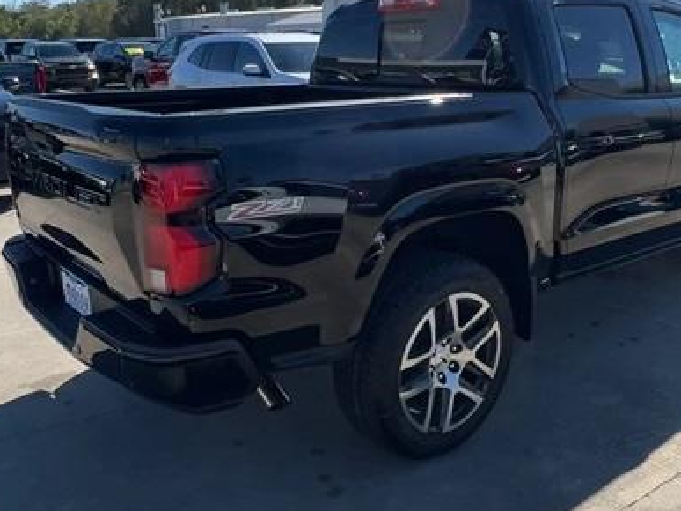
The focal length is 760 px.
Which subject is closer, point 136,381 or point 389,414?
point 136,381

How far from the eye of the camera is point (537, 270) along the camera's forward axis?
351 centimetres

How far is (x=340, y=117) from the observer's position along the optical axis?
272 cm

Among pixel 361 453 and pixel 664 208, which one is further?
pixel 664 208

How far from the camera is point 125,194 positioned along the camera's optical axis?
8.12ft

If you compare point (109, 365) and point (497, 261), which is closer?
point (109, 365)

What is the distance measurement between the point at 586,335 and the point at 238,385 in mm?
2556

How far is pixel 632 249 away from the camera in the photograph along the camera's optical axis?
4111mm

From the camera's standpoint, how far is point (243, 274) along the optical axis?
8.26ft

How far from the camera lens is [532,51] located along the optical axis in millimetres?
3481

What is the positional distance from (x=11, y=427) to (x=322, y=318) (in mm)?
1747

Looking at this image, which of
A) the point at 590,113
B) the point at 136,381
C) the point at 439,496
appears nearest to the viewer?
the point at 136,381

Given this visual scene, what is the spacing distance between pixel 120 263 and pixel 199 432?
1.15 meters

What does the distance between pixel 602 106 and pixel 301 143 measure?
6.09 ft

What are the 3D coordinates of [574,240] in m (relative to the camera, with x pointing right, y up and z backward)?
(1.13, 0.08, -3.73)

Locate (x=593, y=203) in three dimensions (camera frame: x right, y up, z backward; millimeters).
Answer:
(1244, 265, -3783)

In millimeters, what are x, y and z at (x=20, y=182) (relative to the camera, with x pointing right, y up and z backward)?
(-1487, 343, -3437)

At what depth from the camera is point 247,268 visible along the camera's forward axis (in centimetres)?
252

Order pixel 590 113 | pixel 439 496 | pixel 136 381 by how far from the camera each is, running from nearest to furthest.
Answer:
pixel 136 381 → pixel 439 496 → pixel 590 113

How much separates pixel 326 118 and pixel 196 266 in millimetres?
716

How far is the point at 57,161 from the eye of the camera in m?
2.92

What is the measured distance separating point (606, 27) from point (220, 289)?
2633 mm

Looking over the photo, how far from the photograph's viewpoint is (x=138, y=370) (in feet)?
8.25
